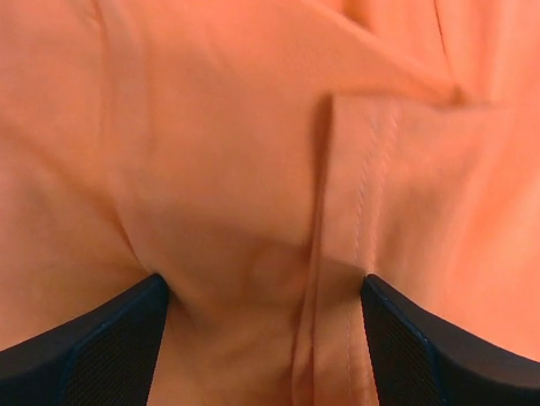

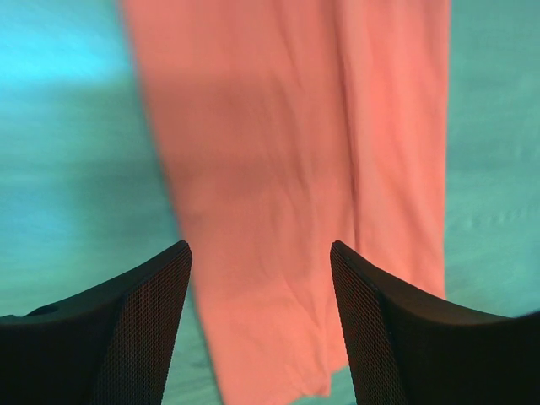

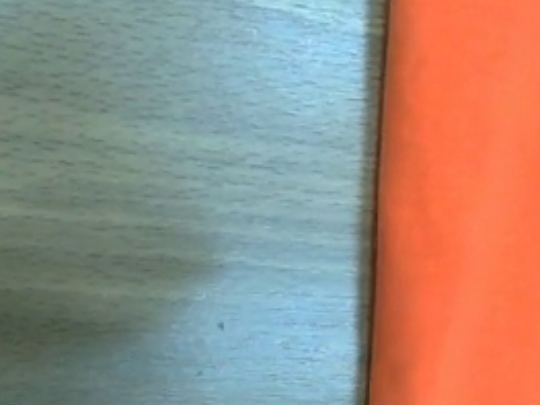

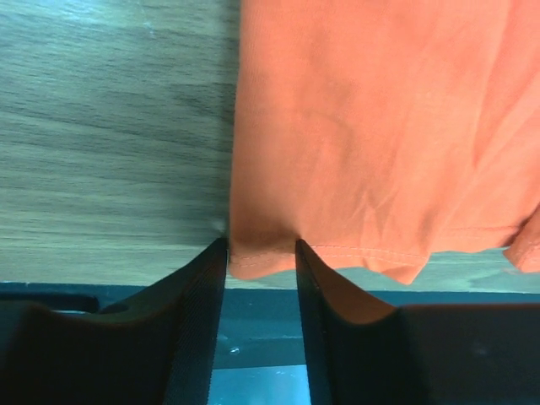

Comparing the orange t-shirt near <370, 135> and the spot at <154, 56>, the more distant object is the orange t-shirt near <370, 135>.
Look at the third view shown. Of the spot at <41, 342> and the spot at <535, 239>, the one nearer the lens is the spot at <41, 342>.
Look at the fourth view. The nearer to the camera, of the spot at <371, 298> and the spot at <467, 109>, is the spot at <371, 298>.
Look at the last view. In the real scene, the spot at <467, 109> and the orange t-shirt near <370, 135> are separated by 3 centimetres, point to point.
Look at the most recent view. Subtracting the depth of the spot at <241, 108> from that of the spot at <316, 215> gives 4 centimetres.
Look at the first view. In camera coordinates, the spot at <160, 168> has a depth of 14 centimetres.
